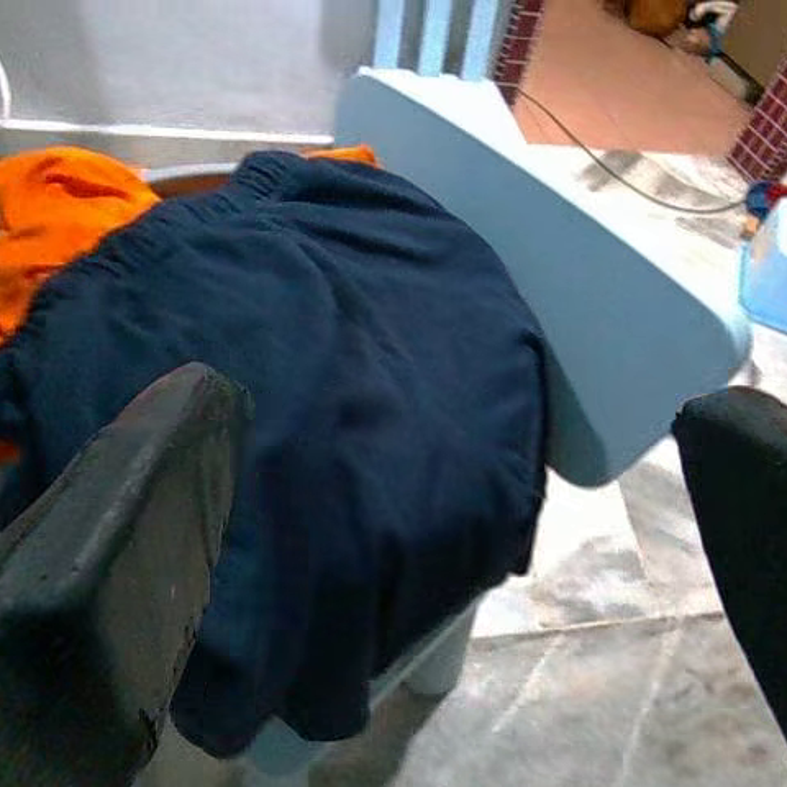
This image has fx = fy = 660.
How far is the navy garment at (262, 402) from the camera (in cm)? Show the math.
Physical size ≈ 28.8 cm
Opposite edges: (120, 230), (441, 618)
Size in the image = √((441 - 120)² + (618 - 230)²) = 504 px
Depth = focal length × physical size / size in the image = 660 × 28.8 / 504 = 37.7 cm
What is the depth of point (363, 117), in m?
0.541
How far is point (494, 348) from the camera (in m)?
0.409
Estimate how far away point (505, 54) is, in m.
1.397
